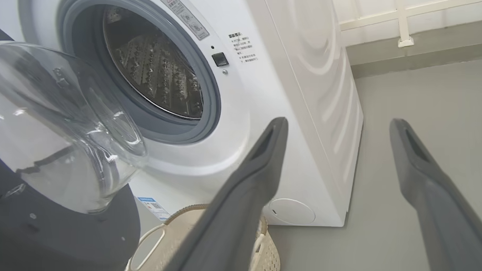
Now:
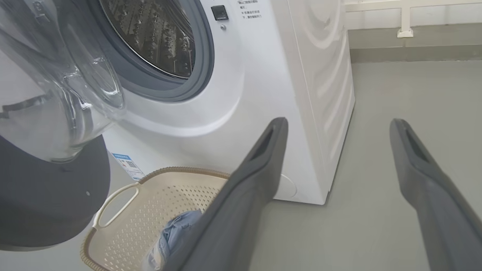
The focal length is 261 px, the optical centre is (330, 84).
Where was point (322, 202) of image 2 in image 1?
[341, 224]
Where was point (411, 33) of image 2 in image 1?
[412, 41]
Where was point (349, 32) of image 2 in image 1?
[348, 49]
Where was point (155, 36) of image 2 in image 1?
[167, 81]
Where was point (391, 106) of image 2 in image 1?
[400, 117]
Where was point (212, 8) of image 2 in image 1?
[213, 56]
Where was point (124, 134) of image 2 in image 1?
[149, 179]
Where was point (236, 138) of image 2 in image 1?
hidden
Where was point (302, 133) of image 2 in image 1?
[311, 160]
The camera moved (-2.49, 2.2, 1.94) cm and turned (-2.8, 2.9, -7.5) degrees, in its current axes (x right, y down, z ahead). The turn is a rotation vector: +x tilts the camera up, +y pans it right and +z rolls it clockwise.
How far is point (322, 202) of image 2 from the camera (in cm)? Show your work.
In image 1: (341, 224)
Lens distortion: small
Corrected for the turn = (341, 224) rotated by (2.8, -2.9, 7.5) degrees = (311, 208)
Shift in x = 311 - 322 = -11 px
Pixels from centre = 311 - 330 = -19 px
Depth = (focal length * move right - pixels from centre * move ahead) / shift = (261 * (-2.49) - (-19) * 1.94) / (-11) = (-649.89 - (-36.86)) / (-11) = -613.03 / (-11) = 55.7 cm
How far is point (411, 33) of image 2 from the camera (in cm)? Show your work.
In image 1: (412, 41)
Lens distortion: small
Corrected for the turn = (412, 41) rotated by (2.8, -2.9, 7.5) degrees = (404, 39)
Shift in x = 404 - 411 = -7 px, too small to triangulate
Depth: about 116.5 cm
